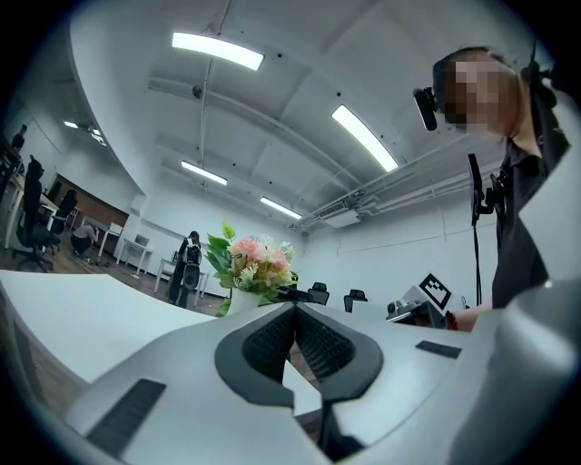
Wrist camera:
### Tell me the distance between the camera and the point at 297,240.
5.34 meters.

### Hey, which is nearer the camera, the point at 208,149 or the point at 171,183?
The point at 208,149.

### Tell me the distance between the camera and the point at 302,200.
4.01 meters.

### Depth of the point at 379,261 from the viewer?
2.66 meters.

